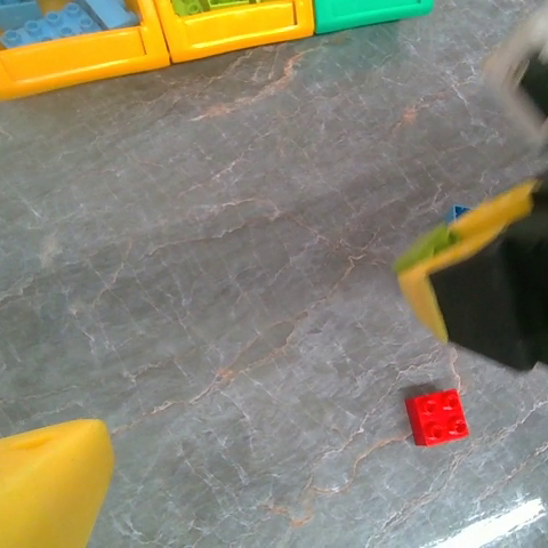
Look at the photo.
[request] Suppose the blue brick at (113, 19) and a cup placed at the exact middle of the image trade positions. Which way does the blue brick at (113, 19) travel, right or left?
A) left
B) right
[reply] B) right
[request] If the gripper closed right now aiming at the blue lego at (71, 22), on which side of the gripper, from the camera's view, would the blue lego at (71, 22) be left behind, right or left?
A) left
B) right
[reply] A) left
